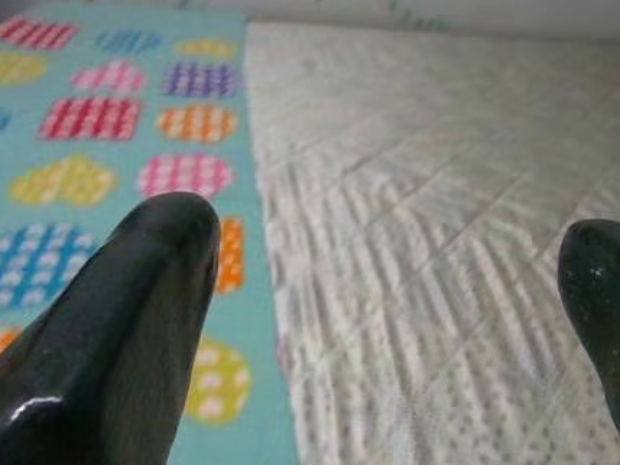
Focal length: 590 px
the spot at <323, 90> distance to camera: 110.5cm
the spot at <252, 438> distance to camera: 50.1cm
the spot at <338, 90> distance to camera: 111.3cm
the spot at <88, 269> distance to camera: 7.8cm
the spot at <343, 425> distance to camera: 51.8cm
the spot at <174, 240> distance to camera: 8.5cm
